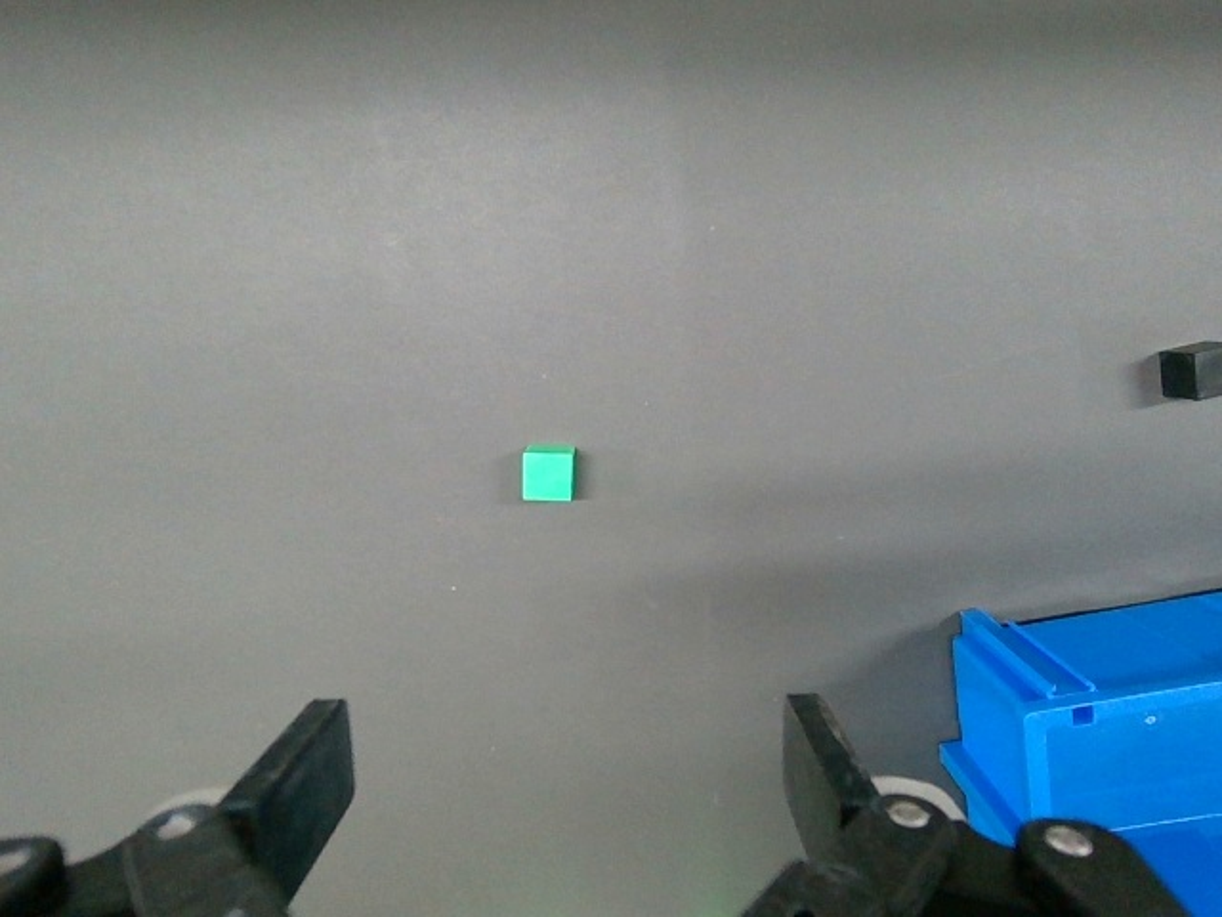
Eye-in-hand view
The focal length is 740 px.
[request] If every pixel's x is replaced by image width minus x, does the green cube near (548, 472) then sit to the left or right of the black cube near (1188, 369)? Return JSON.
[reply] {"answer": "right"}
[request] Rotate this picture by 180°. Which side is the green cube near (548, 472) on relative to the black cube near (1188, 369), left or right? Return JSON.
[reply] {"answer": "right"}
